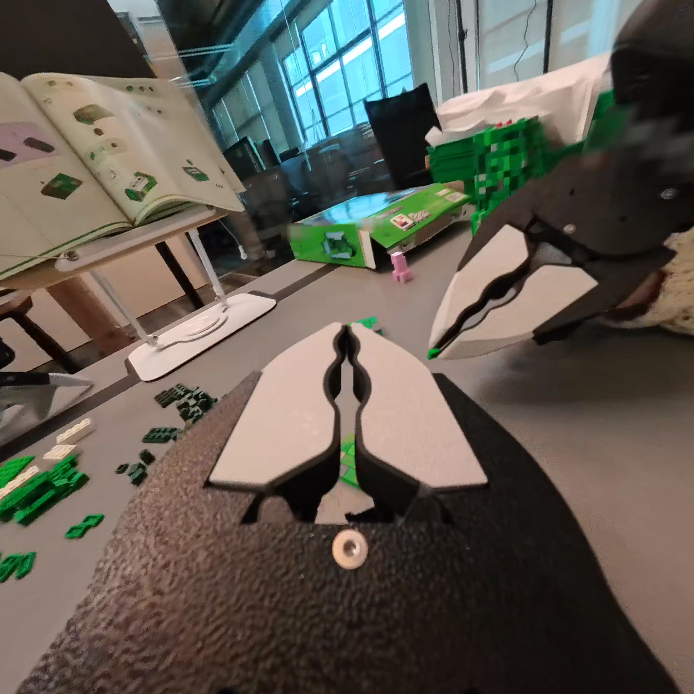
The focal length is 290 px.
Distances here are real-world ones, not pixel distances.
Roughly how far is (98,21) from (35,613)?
2.092ft

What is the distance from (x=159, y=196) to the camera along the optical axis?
0.354 metres

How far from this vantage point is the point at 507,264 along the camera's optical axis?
182 mm

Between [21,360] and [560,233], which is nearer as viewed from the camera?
[560,233]

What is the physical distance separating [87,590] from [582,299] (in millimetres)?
335

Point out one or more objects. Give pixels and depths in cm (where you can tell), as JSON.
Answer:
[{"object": "white-based stand", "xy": [202, 330], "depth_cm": 46.6}, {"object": "open instruction book", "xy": [94, 150], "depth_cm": 34.0}, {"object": "green box", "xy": [375, 229]}]

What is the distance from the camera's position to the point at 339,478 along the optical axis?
0.637 feet

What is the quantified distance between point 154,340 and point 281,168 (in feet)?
11.865

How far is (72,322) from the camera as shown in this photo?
9.520 ft

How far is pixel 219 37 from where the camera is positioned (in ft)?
14.577

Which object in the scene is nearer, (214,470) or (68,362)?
(214,470)

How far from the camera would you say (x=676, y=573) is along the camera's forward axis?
117mm

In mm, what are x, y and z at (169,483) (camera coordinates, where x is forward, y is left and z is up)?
(63, 38, -30)

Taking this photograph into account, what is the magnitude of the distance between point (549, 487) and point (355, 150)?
430.9cm

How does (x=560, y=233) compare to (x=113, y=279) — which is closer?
(x=560, y=233)

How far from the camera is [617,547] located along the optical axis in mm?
128

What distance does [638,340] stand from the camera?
21.6 cm

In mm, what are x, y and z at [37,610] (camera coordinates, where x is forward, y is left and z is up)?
(180, 191, -163)
